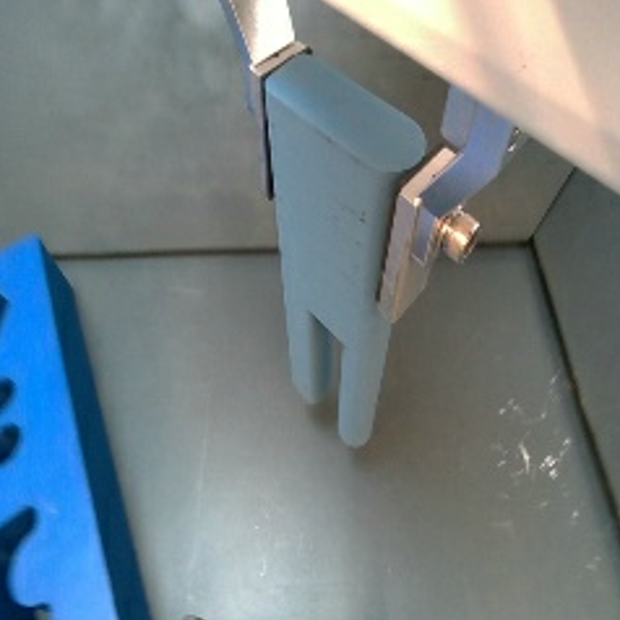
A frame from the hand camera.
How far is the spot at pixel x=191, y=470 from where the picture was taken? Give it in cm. 26.5 cm.
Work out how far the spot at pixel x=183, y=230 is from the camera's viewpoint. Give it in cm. 33.6 cm.
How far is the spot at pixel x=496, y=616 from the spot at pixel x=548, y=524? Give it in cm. 5.3 cm.
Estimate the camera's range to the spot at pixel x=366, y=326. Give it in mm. 156 mm.
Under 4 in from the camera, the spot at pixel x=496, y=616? No.
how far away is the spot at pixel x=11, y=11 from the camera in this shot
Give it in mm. 312 mm.
